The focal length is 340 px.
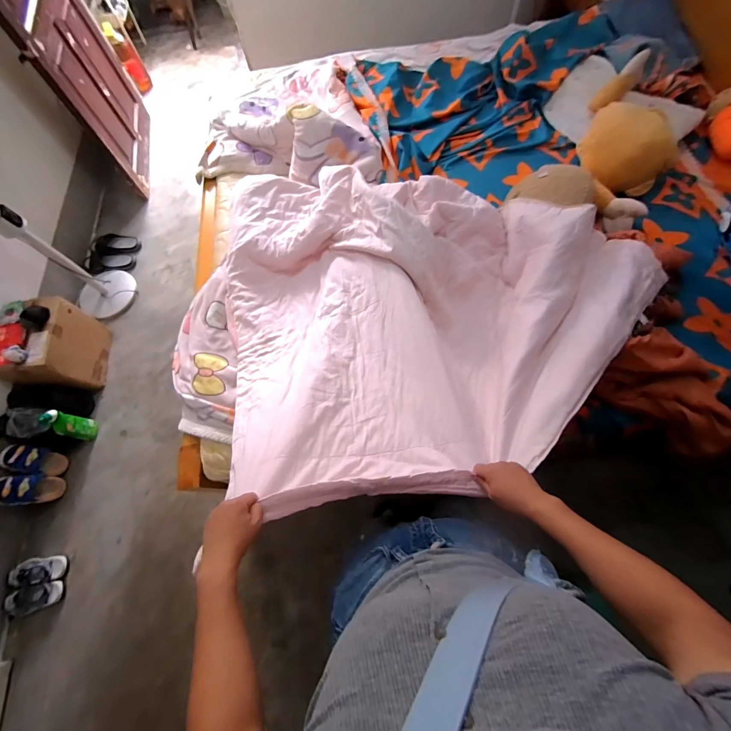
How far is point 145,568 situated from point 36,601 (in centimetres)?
36.6

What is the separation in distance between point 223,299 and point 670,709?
44.59 inches

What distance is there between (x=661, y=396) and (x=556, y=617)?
2.915 ft

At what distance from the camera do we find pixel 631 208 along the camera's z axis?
3.576 feet

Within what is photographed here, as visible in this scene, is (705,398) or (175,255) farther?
(175,255)

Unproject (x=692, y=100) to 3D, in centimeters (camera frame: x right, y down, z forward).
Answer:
(123.1, -99.9, 129.3)

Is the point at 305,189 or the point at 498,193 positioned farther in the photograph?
the point at 498,193

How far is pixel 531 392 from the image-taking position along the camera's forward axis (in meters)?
0.742

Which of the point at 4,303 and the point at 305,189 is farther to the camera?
the point at 4,303

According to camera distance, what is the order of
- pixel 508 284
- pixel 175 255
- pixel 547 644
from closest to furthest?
pixel 547 644
pixel 508 284
pixel 175 255

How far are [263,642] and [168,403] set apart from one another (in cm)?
105.8

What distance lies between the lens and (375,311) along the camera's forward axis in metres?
0.873

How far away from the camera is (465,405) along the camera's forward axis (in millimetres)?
761

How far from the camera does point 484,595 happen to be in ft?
0.963

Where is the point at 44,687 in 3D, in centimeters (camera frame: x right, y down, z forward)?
(-114.2, 114.5, 122.0)

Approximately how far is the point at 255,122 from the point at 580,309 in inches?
51.82

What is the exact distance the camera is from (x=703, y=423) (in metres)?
0.861

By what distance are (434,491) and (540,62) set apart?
70.51 inches

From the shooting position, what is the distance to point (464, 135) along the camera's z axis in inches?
54.07

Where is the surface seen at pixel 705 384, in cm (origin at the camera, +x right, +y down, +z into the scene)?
(88.7, 5.0, 89.5)

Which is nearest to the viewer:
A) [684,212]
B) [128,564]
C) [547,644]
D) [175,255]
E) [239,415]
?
[547,644]

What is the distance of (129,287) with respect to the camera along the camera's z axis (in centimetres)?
186.9

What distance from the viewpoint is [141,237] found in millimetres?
2025
